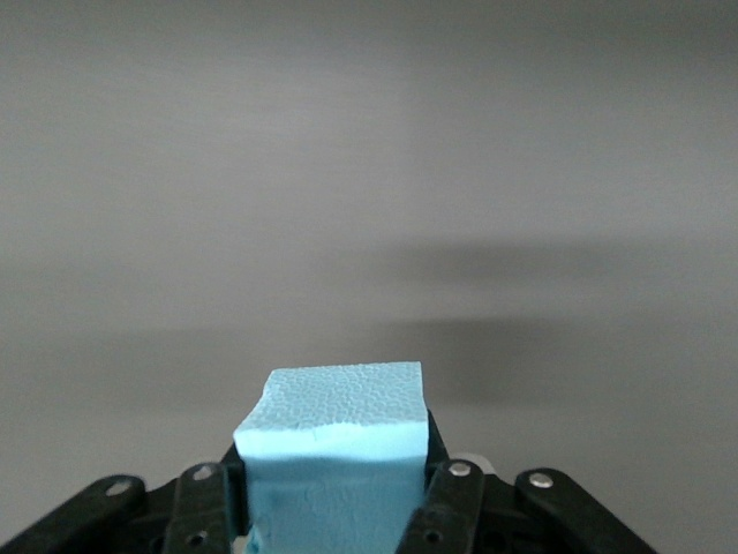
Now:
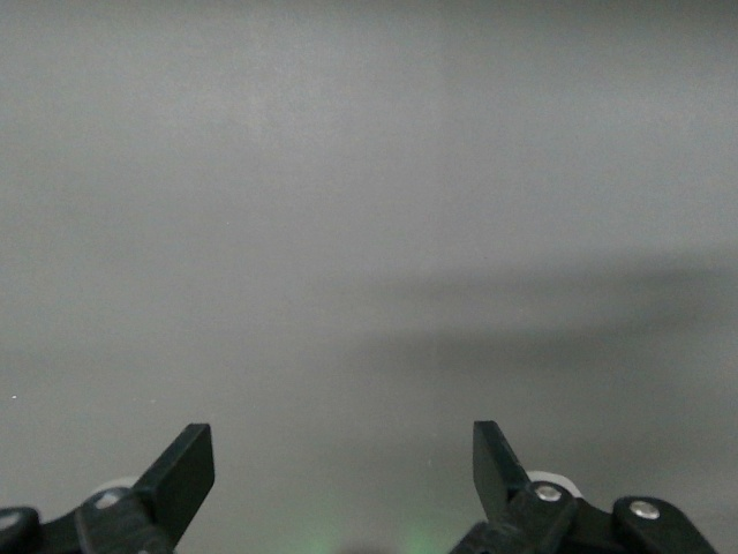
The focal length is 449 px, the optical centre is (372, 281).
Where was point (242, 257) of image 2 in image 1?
[111, 413]
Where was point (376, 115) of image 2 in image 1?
[300, 210]
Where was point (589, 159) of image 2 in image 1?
[638, 275]
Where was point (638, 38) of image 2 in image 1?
[720, 88]
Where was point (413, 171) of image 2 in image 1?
[360, 293]
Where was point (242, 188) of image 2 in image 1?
[104, 316]
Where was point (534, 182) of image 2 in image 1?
[550, 310]
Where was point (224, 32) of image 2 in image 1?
[59, 86]
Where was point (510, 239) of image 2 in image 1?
[512, 392]
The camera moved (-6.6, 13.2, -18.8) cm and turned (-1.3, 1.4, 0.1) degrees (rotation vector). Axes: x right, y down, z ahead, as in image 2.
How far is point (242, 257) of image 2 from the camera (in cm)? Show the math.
Same point in image 1: (111, 413)
Lens distortion: small
With the camera's turn undone = (111, 413) rotated by (1.3, -1.4, -0.1) degrees = (98, 404)
Shift in y = 404 - 257 = 147 px
Pixels from centre = 404 - 281 = 123 px
Depth = (focal length * move down - pixels from centre * move ahead) / shift = (449 * 13.2 - 123 * (-18.8)) / 147 = (5926.8 - (-2312.4)) / 147 = 8239.2 / 147 = 56.0 cm
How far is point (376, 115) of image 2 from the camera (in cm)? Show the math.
Same point in image 1: (300, 210)
Lens distortion: small
With the camera's turn undone = (300, 210) rotated by (1.3, -1.4, -0.1) degrees = (288, 199)
Shift in x = 288 - 376 = -88 px
Pixels from centre = 288 - 372 = -84 px
Depth = (focal length * move right - pixels from centre * move ahead) / shift = (449 * (-6.6) - (-84) * (-18.8)) / (-88) = (-2963.4 - 1579.2) / (-88) = -4542.6 / (-88) = 51.6 cm
